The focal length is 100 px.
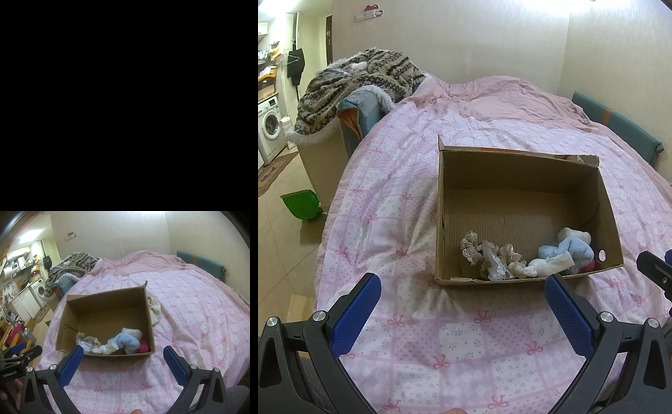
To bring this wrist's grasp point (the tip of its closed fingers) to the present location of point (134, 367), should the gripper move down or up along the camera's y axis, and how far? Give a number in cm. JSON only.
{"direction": "down", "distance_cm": 9.8}

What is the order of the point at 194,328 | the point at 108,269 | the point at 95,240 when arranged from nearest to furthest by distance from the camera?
the point at 194,328
the point at 108,269
the point at 95,240

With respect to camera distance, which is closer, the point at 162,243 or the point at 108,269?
the point at 108,269

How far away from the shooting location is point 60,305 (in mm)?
491

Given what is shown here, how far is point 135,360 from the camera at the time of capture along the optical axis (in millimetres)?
259

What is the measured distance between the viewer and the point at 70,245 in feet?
3.820

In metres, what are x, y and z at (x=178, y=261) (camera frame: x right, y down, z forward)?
(0.718, -0.766, 0.969)

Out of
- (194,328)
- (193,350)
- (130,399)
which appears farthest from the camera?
(194,328)

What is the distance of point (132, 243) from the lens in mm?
1308

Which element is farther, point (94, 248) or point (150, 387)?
point (94, 248)

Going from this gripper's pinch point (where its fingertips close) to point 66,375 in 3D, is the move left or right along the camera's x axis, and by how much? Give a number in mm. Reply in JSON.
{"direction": "left", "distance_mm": 52}

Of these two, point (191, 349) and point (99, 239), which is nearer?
point (191, 349)

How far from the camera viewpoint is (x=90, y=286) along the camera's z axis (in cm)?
70.6

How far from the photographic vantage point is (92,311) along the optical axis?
0.378 meters

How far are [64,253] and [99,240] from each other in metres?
0.714

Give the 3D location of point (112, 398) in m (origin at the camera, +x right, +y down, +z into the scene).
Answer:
(-0.029, 0.202, 0.181)

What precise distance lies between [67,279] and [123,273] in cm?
58.8

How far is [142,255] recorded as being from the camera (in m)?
1.230

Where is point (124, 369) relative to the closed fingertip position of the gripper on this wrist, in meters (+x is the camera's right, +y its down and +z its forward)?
(0.000, 0.106, 0.116)

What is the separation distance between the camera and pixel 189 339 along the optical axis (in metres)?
0.268

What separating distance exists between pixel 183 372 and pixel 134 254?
62.57 inches

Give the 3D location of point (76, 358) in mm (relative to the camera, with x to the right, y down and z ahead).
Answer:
(-51, 42, 87)

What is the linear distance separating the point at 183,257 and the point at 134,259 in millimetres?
755

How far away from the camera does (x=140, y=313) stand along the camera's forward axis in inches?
13.50

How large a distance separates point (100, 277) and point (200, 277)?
0.955 meters

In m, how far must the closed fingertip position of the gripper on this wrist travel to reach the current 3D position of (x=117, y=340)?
0.125

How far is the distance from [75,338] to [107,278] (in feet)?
2.145
